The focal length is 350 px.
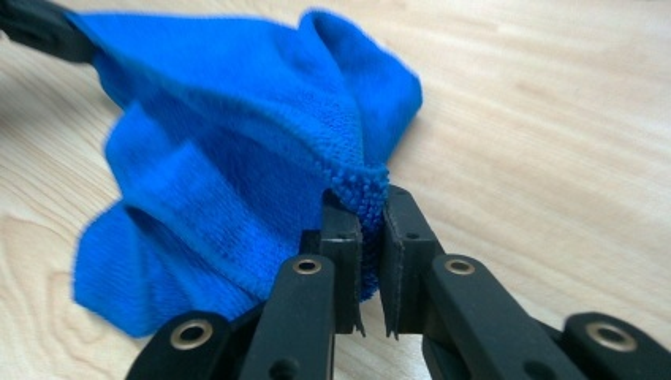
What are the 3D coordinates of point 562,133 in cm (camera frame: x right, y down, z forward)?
(11.3, -2.8, 16.9)

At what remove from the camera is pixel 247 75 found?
156 mm

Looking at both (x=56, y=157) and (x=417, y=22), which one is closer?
(x=56, y=157)

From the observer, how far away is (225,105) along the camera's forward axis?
132mm

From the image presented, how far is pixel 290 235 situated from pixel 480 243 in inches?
3.04

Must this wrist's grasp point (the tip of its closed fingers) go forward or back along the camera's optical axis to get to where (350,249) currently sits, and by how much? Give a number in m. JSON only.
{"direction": "back", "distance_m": 0.036}

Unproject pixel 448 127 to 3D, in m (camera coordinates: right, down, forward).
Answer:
(0.060, -0.033, 0.181)

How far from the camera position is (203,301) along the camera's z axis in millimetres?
106

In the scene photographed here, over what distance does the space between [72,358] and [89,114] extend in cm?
16.3

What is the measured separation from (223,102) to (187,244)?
5.6 cm

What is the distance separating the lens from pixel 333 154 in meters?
0.098

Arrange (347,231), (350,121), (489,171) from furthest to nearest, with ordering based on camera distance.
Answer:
(489,171) → (350,121) → (347,231)

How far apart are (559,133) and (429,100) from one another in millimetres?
67

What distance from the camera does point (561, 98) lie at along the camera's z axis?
0.184 m

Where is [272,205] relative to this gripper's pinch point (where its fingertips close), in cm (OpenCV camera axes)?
(-3.1, -0.1, 1.3)

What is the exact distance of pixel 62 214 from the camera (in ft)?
0.577

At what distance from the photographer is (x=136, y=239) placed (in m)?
0.127

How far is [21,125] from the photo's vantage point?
0.751 feet

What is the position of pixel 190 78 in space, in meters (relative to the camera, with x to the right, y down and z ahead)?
(-0.064, -0.050, 0.153)

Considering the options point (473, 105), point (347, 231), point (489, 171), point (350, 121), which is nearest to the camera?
point (347, 231)

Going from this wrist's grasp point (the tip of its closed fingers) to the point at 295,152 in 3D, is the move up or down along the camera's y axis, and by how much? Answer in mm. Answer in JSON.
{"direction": "up", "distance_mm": 18}

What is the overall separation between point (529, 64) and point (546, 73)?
0.48 inches

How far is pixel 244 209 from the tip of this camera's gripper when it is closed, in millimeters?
45

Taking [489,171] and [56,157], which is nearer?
[489,171]

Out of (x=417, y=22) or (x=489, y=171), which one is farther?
(x=417, y=22)

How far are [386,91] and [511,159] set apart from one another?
0.227ft

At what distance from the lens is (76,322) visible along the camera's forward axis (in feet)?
0.456
